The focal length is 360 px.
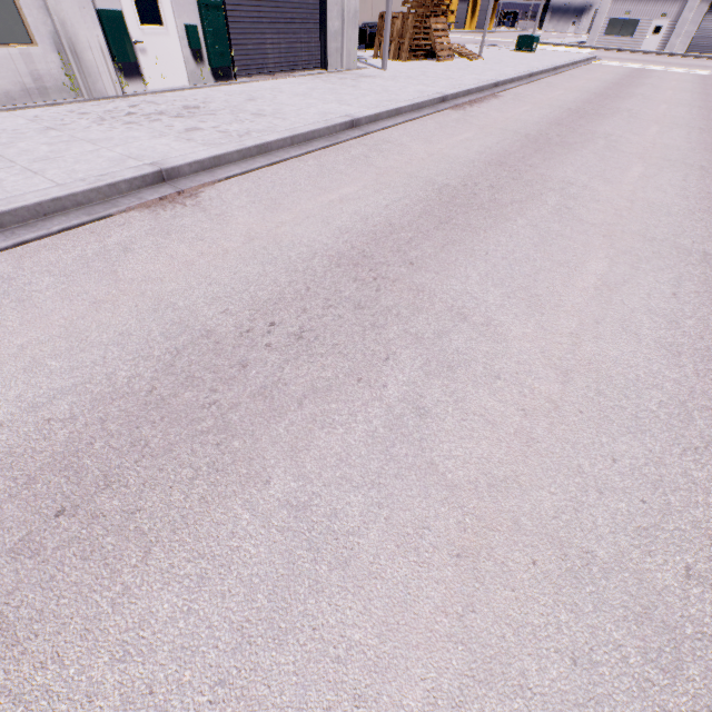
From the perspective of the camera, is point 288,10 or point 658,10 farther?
point 658,10

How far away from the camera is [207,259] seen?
4059 millimetres

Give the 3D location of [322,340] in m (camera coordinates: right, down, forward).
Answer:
(-0.30, -0.13, 3.16)

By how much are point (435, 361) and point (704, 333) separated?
2.78 meters

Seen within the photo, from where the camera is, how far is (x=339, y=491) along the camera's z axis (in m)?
2.18

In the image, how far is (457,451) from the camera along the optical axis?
242 centimetres

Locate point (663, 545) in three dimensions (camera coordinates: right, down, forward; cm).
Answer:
(176, 108, 204)

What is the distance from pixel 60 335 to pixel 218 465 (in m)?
2.04

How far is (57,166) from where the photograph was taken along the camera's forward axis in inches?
207

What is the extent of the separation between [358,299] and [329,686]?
2898 mm

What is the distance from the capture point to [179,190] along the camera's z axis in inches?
210

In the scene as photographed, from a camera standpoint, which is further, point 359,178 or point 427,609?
point 359,178

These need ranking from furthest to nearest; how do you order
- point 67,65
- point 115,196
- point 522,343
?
point 67,65 > point 115,196 > point 522,343

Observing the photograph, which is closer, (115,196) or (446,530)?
(446,530)

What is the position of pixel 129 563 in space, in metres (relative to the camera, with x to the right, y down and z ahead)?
(-1.18, 1.08, 1.86)

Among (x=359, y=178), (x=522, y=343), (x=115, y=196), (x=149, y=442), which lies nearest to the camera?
(x=149, y=442)

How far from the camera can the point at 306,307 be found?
3.50m

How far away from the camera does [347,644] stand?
5.44 ft

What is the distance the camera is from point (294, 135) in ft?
23.4

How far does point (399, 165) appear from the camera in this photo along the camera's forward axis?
6.87 m

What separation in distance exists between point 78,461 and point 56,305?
6.29ft

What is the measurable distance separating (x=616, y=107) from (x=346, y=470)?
56.0 ft

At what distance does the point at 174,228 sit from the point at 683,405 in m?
5.60
